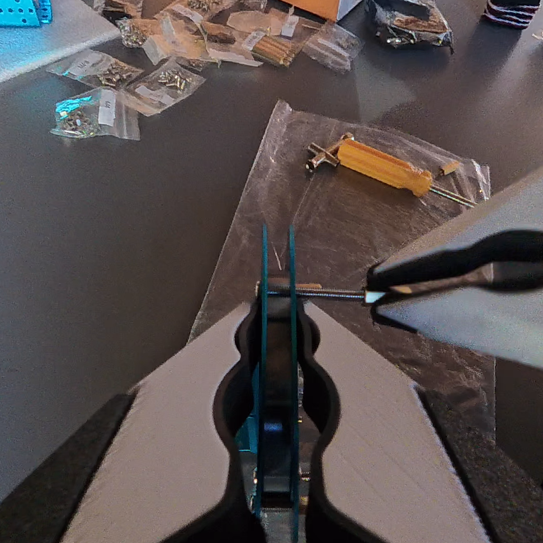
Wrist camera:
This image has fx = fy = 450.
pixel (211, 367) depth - 9.9 cm
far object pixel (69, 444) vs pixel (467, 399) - Pixel (467, 399)
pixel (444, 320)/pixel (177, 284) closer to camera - Pixel (444, 320)
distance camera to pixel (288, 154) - 34.8 cm
